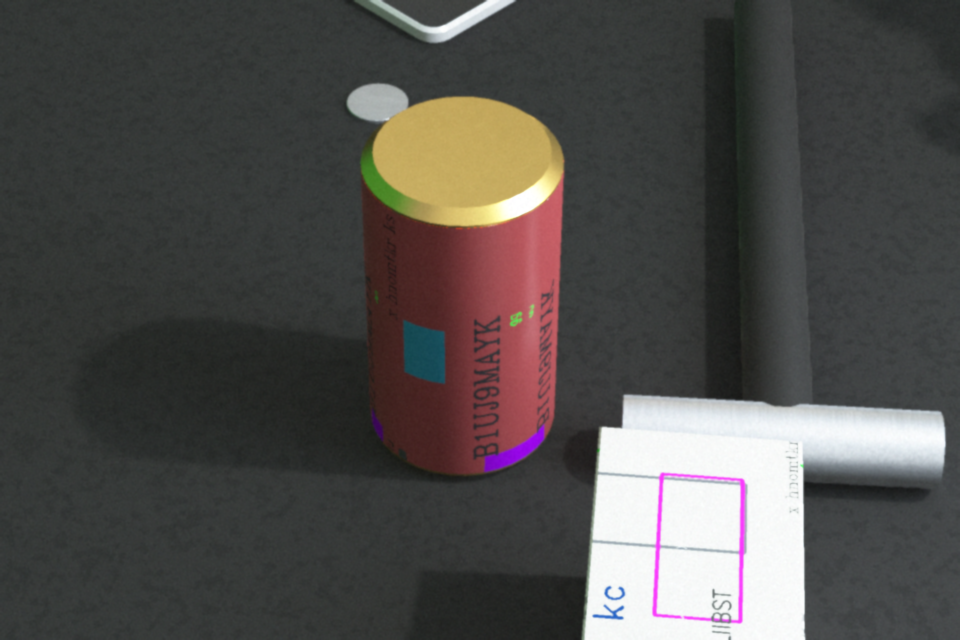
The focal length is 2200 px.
(1) How much distance lies between the surface at [808, 609] and the hammer at [784, 300], point to point?
Solution: 12.7 centimeters
(2) How much distance lies between the surface at [336, 289] and the can at [462, 283], point to point?
Solution: 14.7 centimeters
(3) How much distance lies between the surface at [396, 149] and the coin at [376, 103], point to point?
Solution: 22.0 centimeters
(4) How much distance lies between the surface at [260, 277] and the surface at [847, 412], point to point?
Solution: 23.5 centimeters
(5) How much distance lies between the surface at [527, 389] and the surface at [619, 623], point to point?
Solution: 13.8 centimeters
(6) Along the viewing direction, how far away is the can at [462, 283]?
Solution: 70.8 centimeters
(7) Farther one, the coin at [376, 103] or the surface at [396, 149]?
Solution: the coin at [376, 103]
(8) How far does the camera sit from the surface at [527, 389]?
Solution: 75.3 centimeters
